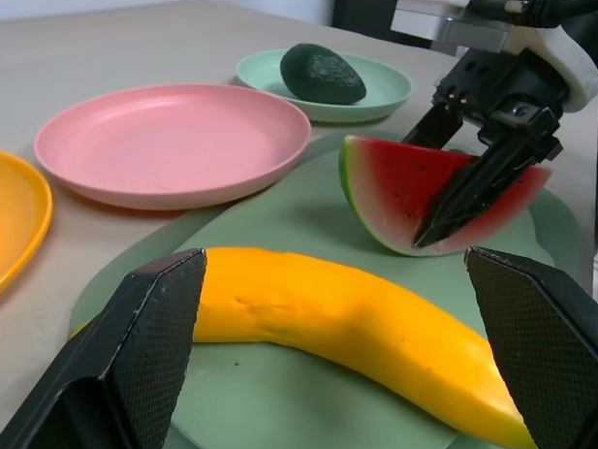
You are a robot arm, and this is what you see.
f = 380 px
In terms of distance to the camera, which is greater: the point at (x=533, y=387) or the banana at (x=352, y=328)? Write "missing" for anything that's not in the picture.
The banana at (x=352, y=328)
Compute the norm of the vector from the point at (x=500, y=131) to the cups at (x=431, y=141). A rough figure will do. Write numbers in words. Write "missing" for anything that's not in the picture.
missing
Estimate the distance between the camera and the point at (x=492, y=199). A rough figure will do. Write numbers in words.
One hundred ninety-seven millimetres
